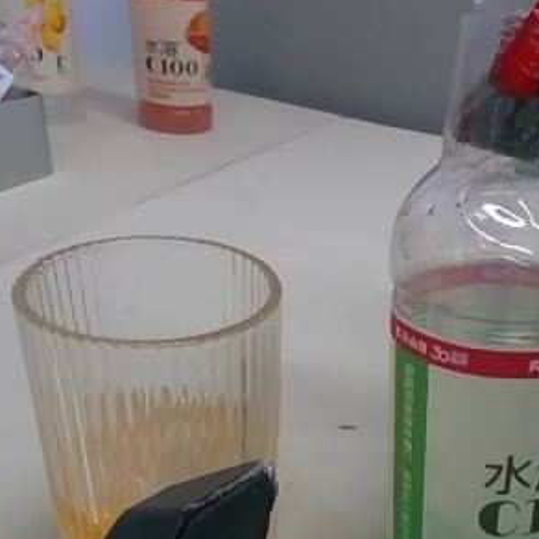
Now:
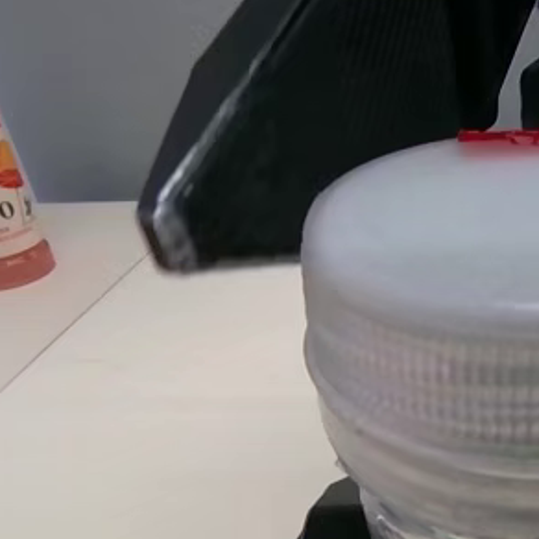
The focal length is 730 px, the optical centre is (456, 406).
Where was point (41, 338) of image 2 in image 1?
[194, 171]
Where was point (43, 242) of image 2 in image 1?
[208, 105]
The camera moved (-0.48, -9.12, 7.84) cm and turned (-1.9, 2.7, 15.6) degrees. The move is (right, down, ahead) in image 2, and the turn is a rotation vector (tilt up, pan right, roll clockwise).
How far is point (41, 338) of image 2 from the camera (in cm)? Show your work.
Same point in image 1: (194, 171)
Lens distortion: too large to triangulate
Depth by eye ≈ 46.1 cm
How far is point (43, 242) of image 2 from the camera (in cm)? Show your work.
Same point in image 1: (208, 105)
Lens distortion: too large to triangulate
Depth by eye ≈ 53.9 cm
